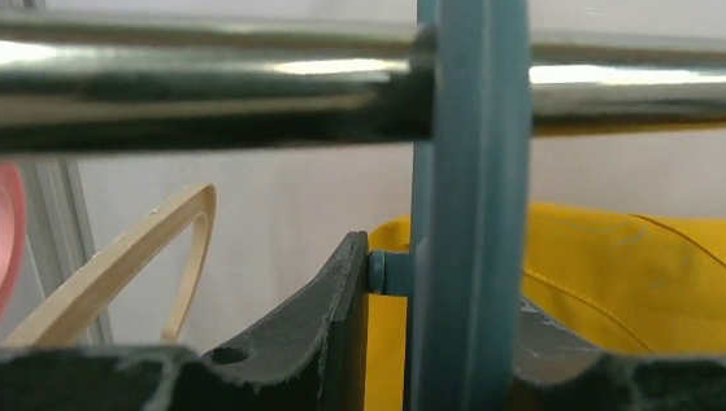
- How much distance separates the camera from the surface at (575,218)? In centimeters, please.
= 22.7
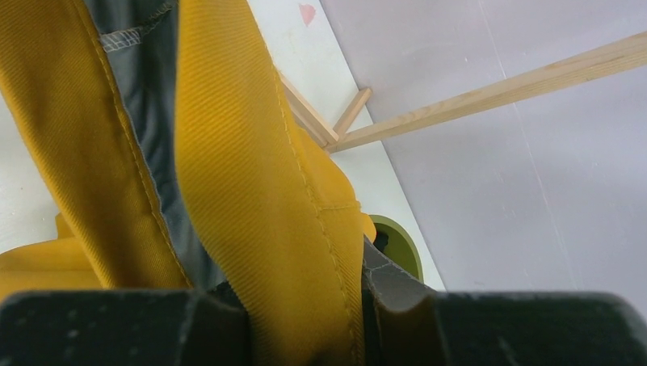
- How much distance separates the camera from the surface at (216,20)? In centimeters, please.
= 6.5
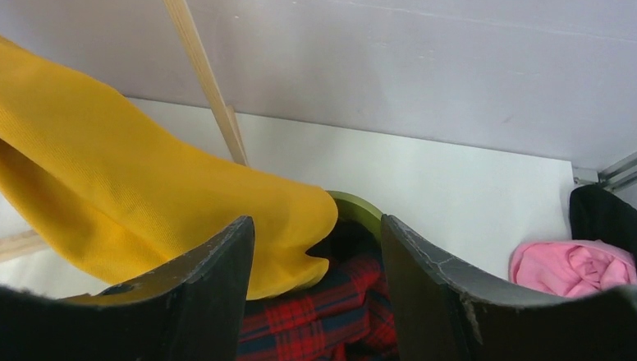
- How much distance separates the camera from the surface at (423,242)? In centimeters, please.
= 10.8
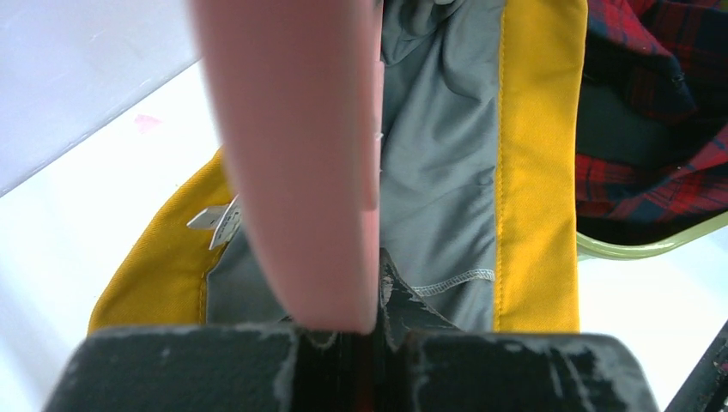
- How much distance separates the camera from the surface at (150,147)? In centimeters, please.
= 47.7
